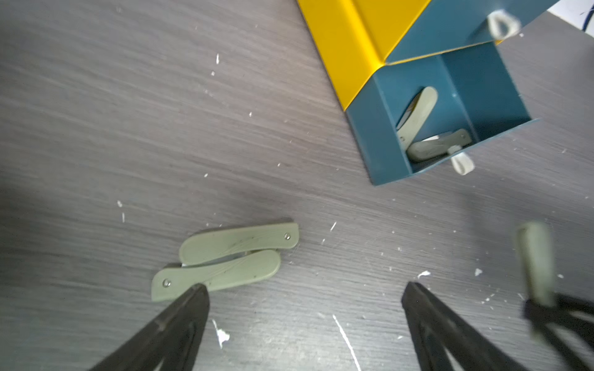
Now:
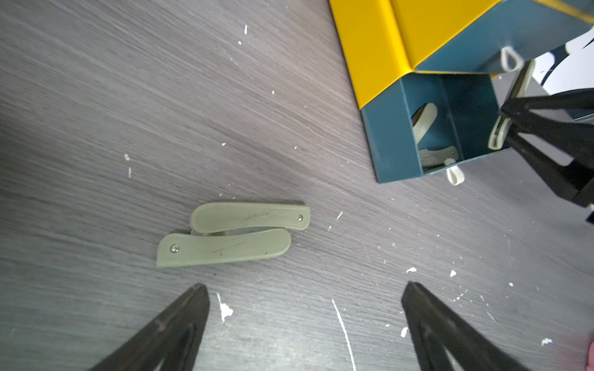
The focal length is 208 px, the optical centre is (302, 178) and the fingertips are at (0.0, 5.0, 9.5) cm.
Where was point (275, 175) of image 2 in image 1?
[260, 197]
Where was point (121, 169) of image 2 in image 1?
[115, 215]
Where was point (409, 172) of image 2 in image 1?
[398, 173]
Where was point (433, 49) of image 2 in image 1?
[399, 36]
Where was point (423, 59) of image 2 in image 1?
[390, 50]
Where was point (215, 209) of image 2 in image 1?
[201, 240]
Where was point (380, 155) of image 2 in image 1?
[370, 157]
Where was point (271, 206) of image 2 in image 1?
[256, 229]
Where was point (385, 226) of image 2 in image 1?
[387, 230]
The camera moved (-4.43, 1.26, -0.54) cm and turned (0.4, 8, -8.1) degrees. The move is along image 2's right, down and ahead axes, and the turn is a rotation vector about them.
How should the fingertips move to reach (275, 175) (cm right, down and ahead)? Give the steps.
Match in image 1: (260, 197)
Lens distortion: small
With the camera's turn undone = (260, 197) rotated by (-0.4, -8, 8.1) degrees = (226, 191)
Shift in x = 226 − 275 = -49 px
Pixels from centre = 226 − 302 = -76 px
Depth = (focal length × move right − pixels from centre × move ahead) / shift = (208 × (-4.43) − (-76) × (-0.54)) / (-49) = (-921.44 − 41.04) / (-49) = -962.48 / (-49) = 19.6 cm
Right of the camera = (x − centre x) × depth / focal length = (275 − 302) × 19.6 / 208 = -2.5 cm
Down from the camera = (y − centre y) × depth / focal length = (175 − 178) × 19.6 / 208 = -0.3 cm
From the fingertips = (right, down, depth) − fingertips = (-2.5, -0.3, 19.6) − (0.0, 5.0, 9.5) = (-2.5, -5.3, 10.1) cm
Would the fingertips close on that exact spot? no
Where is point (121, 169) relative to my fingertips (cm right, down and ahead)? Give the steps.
Match in image 1: (115, 215)
Lens distortion: small
With the camera's turn undone = (115, 215) rotated by (-0.4, -8, 8.1) degrees = (50, 189)
Shift in x = 50 − 121 = -71 px
Pixels from centre = 50 − 302 = -252 px
Depth = (focal length × move right − pixels from centre × move ahead) / shift = (208 × (-4.43) − (-252) × (-0.54)) / (-71) = (-921.44 − 136.08) / (-71) = -1057.52 / (-71) = 14.9 cm
Right of the camera = (x − centre x) × depth / focal length = (121 − 302) × 14.9 / 208 = -13.0 cm
Down from the camera = (y − centre y) × depth / focal length = (169 − 178) × 14.9 / 208 = -0.6 cm
From the fingertips = (right, down, depth) − fingertips = (-13.0, -0.6, 14.9) − (0.0, 5.0, 9.5) = (-13.0, -5.6, 5.4) cm
Would the fingertips close on that exact spot? no
